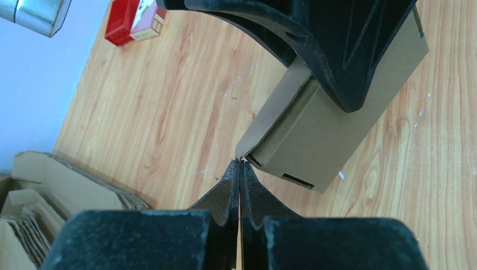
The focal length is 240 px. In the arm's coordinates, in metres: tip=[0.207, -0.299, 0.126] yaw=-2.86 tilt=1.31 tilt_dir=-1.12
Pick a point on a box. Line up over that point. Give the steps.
Box: at (149, 17)
Going straight down, the gripper lands at: (301, 190)
Error right in the picture ≈ -0.246 m
Error up in the picture ≈ 0.326 m
Picture right, in the arm's axes = (cos(yaw), sin(yaw)) = (cos(-2.86), sin(-2.86)) = (-0.961, -0.278)
Picture up, in the arm's axes = (-sin(yaw), cos(yaw)) = (0.278, -0.961)
Move = error right × picture right + error up × picture up = -0.246 × (-0.961, -0.278) + 0.326 × (0.278, -0.961) = (0.327, -0.245) m
Goal = tip + move = (0.207, -0.299) + (0.327, -0.245) = (0.534, -0.544) m
Length of the move = √(0.327² + (-0.245)²) = 0.409 m
Lined up to begin with (within 0.02 m)? 0.409 ≥ 0.02, so no
